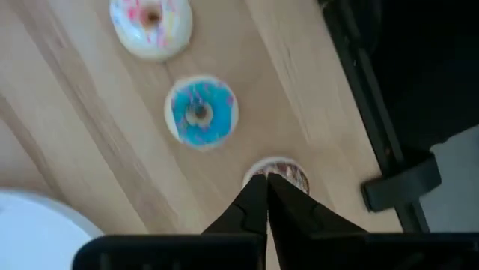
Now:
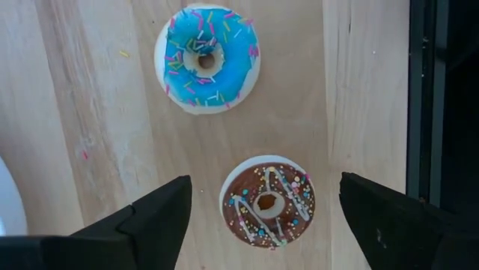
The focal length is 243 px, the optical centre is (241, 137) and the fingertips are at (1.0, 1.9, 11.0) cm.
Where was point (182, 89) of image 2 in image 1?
[194, 139]
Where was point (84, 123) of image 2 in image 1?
[136, 182]
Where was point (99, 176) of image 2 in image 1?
[158, 212]
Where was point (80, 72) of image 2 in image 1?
[122, 151]
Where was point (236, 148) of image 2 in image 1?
[241, 161]
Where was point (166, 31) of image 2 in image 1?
[170, 107]
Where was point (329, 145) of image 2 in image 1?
[305, 136]
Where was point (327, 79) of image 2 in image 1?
[286, 93]
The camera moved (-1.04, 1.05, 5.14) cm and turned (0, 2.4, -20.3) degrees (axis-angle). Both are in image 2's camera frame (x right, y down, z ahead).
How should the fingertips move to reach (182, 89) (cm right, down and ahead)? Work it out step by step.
In image 1: (194, 139)
Lens distortion: small
With the camera's turn undone = (194, 139) rotated by (0, -2.4, 20.3) degrees = (186, 121)
Shift in y = 121 − 89 = 32 px
Pixels from centre = 121 − 137 = -16 px
Depth = (focal length × move down − pixels from centre × move ahead) ÷ shift = (243 × 1.05 − (-16) × 5.14) ÷ 32 = (255.15 − (-82.24)) ÷ 32 = 337.39 ÷ 32 = 10.5 cm
Right of the camera = (x − centre x) × depth ÷ focal length = (182 − 241) × 10.5 ÷ 243 = -2.5 cm
Down from the camera = (y − centre y) × depth ÷ focal length = (89 − 137) × 10.5 ÷ 243 = -2.1 cm
From the fingertips = (right, down, depth) − fingertips = (-2.5, -2.1, 10.5) − (1.0, 1.9, 11.0) = (-3.5, -4.0, -0.5) cm
Between the fingers? no
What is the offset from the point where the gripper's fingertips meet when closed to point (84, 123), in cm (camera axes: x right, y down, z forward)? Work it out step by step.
In image 1: (136, 182)
Lens distortion: small
With the camera's turn undone = (136, 182) rotated by (0, -2.4, 20.3) degrees = (115, 141)
Shift in x = 115 − 84 = 31 px
Pixels from centre = 115 − 241 = -126 px
Depth = (focal length × move right − pixels from centre × move ahead) ÷ shift = (243 × (-1.04) − (-126) × 5.14) ÷ 31 = (-252.72 − (-647.64)) ÷ 31 = 394.92 ÷ 31 = 12.7 cm
Right of the camera = (x − centre x) × depth ÷ focal length = (84 − 241) × 12.7 ÷ 243 = -8.2 cm
Down from the camera = (y − centre y) × depth ÷ focal length = (123 − 137) × 12.7 ÷ 243 = -0.7 cm
From the fingertips = (right, down, depth) − fingertips = (-8.2, -0.7, 12.7) − (1.0, 1.9, 11.0) = (-9.2, -2.6, 1.7) cm
Between the fingers? no
